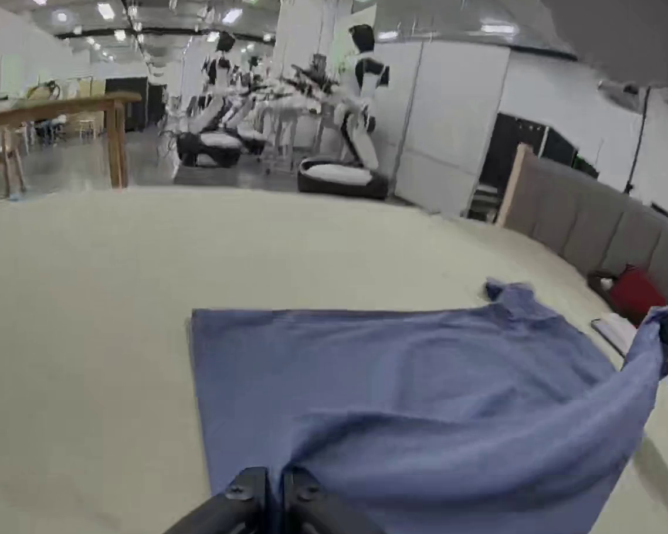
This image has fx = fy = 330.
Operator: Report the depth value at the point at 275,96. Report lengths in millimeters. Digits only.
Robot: 4168
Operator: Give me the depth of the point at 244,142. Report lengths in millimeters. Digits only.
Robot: 4369
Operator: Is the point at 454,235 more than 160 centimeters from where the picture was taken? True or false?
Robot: False
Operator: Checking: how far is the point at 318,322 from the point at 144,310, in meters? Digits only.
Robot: 0.197
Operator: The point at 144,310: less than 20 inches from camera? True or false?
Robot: True
